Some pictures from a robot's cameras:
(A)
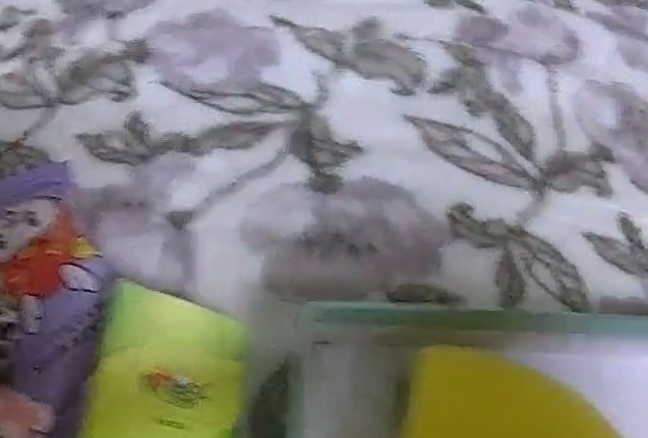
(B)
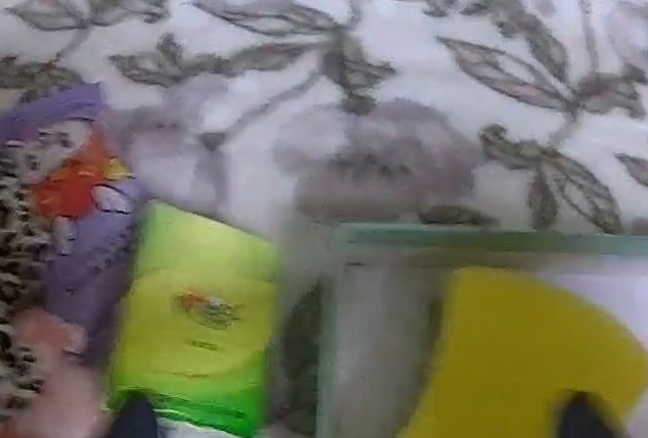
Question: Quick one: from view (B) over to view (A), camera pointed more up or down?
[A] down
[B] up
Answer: [B] up

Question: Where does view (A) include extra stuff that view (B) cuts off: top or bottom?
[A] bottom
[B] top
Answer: [B] top

